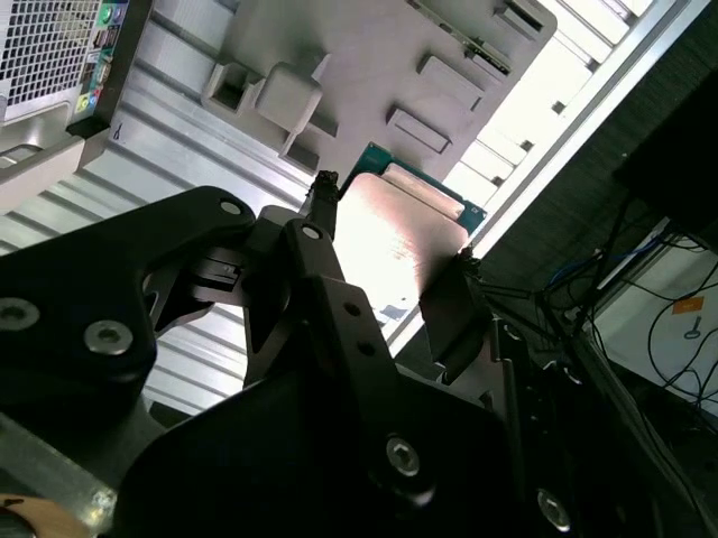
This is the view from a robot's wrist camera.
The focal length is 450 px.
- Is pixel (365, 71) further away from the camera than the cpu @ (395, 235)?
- yes
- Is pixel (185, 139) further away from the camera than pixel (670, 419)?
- no
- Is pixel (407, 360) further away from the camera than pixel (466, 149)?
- yes
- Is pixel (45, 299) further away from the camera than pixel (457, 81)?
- no
